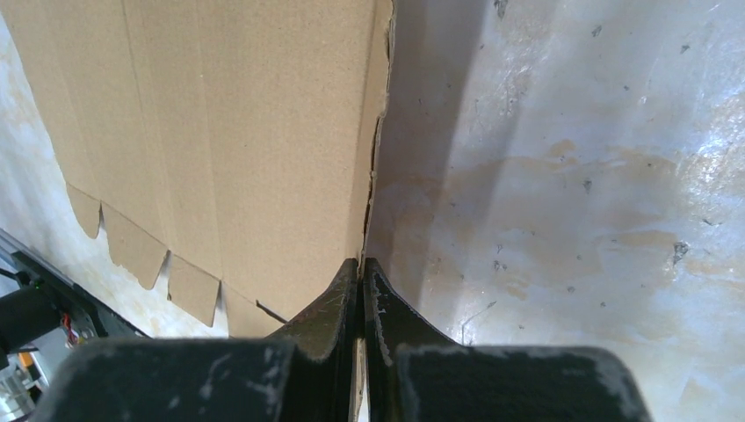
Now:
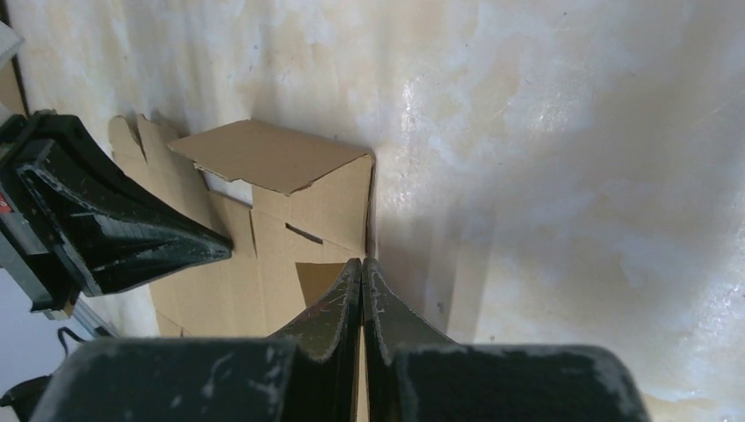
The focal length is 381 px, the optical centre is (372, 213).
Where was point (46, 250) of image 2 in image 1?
out of view
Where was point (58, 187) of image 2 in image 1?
out of view
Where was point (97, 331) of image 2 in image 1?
[17, 257]
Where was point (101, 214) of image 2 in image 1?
out of view
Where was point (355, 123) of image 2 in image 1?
out of view
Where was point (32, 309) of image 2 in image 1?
out of view
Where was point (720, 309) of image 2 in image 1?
out of view
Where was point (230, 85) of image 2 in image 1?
out of view
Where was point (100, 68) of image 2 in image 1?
out of view
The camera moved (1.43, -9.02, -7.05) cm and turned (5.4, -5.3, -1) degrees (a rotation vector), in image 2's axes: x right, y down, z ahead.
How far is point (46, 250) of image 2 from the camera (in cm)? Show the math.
In image 1: out of view, so can't triangulate
Depth by eye ≈ 19.4 cm
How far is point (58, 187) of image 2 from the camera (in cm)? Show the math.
In image 1: out of view, so can't triangulate
Depth by eye ≈ 18.5 cm
